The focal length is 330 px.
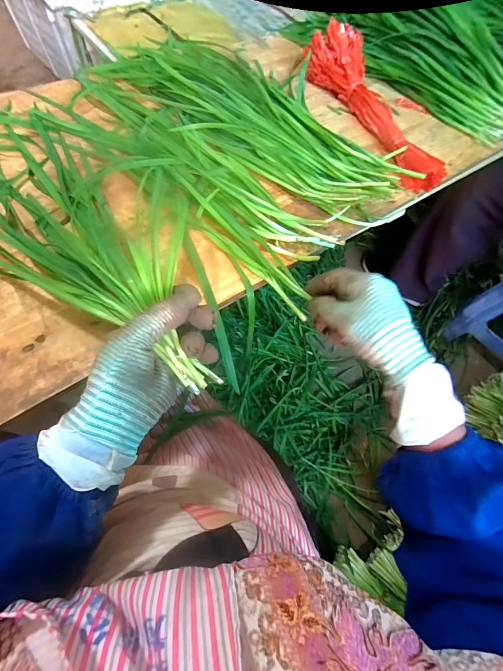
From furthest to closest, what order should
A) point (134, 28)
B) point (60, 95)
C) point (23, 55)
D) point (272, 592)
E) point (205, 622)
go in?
point (23, 55), point (134, 28), point (60, 95), point (272, 592), point (205, 622)

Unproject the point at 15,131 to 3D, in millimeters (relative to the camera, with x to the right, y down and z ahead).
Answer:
(-317, -273, 437)

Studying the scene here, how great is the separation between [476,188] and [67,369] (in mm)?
955

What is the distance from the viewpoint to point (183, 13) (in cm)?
112.8

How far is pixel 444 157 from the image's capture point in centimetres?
53.0

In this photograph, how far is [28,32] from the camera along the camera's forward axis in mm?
1460

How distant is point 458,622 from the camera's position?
219 millimetres

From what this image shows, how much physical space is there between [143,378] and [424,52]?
0.719 meters

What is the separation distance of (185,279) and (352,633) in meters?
0.328

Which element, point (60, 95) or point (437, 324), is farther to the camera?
point (437, 324)

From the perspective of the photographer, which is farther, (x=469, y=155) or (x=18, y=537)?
(x=469, y=155)

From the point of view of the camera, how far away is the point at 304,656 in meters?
0.181

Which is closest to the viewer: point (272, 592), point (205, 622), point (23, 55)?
point (205, 622)

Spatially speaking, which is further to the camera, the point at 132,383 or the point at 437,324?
the point at 437,324

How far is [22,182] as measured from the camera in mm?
396

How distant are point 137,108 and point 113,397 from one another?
1.458ft

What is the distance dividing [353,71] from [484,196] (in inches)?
19.36

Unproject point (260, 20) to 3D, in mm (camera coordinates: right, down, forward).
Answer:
(34, -1143, 1184)

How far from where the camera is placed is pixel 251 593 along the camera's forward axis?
211mm

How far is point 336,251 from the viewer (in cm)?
124.1

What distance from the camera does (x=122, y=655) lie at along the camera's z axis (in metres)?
0.168

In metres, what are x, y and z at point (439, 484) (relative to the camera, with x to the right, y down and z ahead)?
(0.149, 0.118, 0.258)

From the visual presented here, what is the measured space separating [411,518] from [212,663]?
181 mm
